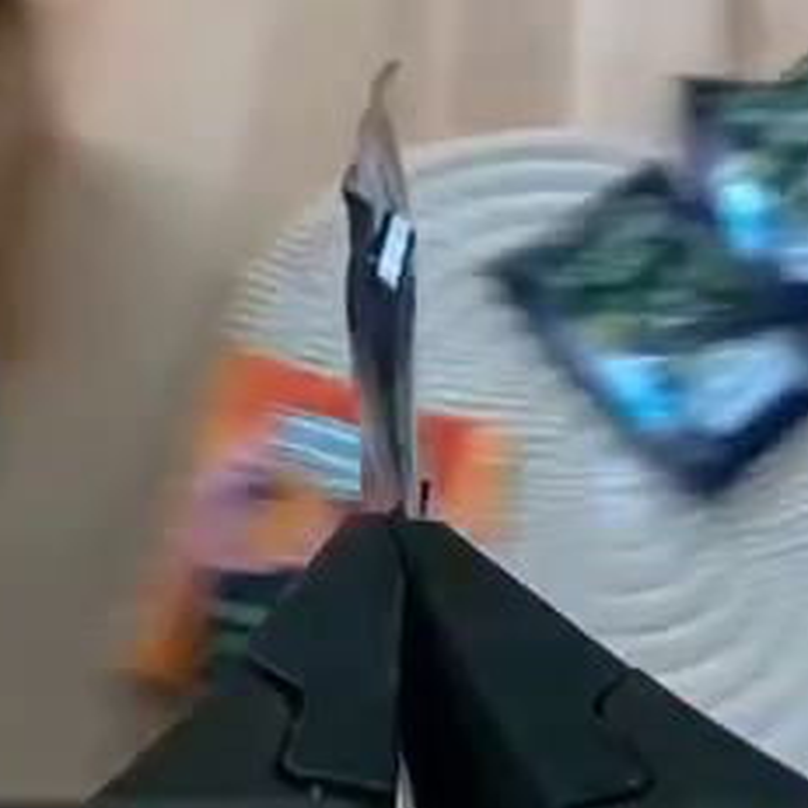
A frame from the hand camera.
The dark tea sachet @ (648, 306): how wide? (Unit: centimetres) 7.4
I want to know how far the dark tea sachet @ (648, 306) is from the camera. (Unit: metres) 0.275
